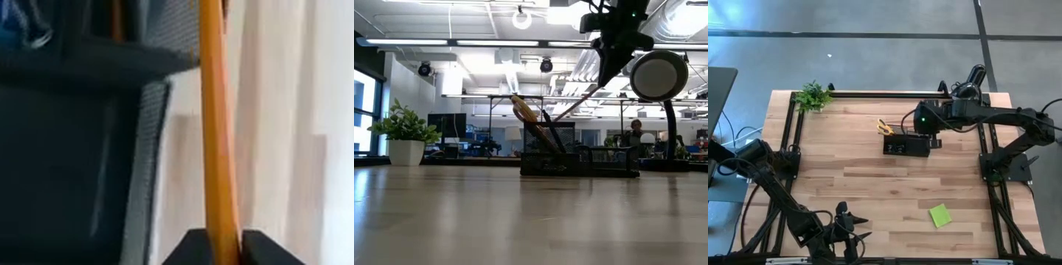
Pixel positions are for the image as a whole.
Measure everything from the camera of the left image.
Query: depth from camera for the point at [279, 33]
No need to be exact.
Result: 32 centimetres
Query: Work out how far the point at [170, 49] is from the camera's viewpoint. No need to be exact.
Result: 25 centimetres
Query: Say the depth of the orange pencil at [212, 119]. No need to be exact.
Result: 11 centimetres
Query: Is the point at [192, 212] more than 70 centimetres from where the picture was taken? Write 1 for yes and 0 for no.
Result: 0
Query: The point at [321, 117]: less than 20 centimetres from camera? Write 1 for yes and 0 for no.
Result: 0
